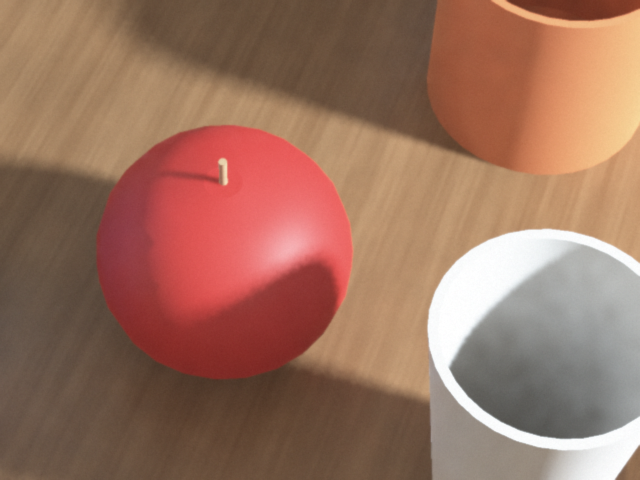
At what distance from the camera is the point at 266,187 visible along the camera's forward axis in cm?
49.6

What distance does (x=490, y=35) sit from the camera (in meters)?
0.55

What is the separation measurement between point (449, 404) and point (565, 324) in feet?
0.21

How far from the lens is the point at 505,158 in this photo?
23.31 inches

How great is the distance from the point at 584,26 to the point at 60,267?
196 mm

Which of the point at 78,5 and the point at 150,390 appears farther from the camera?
the point at 78,5

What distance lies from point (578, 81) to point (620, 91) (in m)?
0.02

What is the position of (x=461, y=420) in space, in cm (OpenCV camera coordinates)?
(3.8, 4.8, 43.5)

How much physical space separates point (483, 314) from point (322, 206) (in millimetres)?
63

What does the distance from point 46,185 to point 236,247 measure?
0.12m

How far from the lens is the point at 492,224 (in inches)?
22.92

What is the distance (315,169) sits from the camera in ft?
1.69

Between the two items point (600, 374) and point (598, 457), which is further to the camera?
point (600, 374)

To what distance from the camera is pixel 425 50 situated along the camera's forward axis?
0.63 m

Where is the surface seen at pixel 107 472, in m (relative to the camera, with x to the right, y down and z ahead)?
(-0.068, 0.075, 0.522)

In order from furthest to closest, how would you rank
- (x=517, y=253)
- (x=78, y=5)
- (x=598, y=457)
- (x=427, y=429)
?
(x=78, y=5)
(x=427, y=429)
(x=517, y=253)
(x=598, y=457)

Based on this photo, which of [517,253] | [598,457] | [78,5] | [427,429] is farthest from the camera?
[78,5]

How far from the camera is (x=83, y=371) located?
542 mm

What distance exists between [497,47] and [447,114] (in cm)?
5.4

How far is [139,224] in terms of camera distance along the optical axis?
1.622ft

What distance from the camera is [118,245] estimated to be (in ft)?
1.64

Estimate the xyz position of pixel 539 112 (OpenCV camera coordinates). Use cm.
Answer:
(7.6, -4.4, 56.7)
